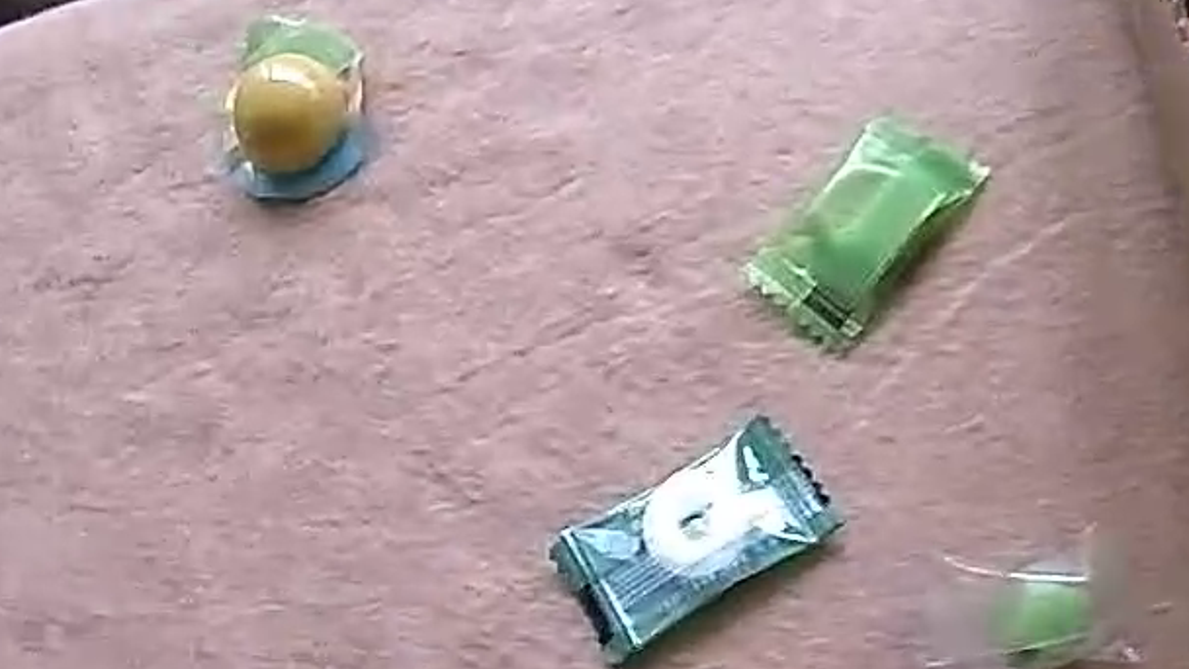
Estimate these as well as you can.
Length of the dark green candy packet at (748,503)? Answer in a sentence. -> I make the dark green candy packet at (748,503) about 4.6 cm.
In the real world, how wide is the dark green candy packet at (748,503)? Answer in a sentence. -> It measures about 2.3 cm.
